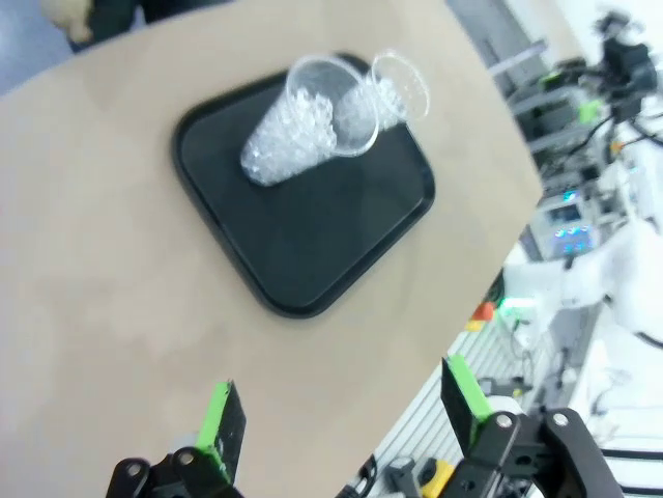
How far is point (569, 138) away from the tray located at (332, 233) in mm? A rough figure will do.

2036mm.

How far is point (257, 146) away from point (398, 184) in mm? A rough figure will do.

245mm.

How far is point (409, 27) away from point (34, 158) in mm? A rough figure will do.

649mm.

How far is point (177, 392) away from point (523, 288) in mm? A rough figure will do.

756mm.

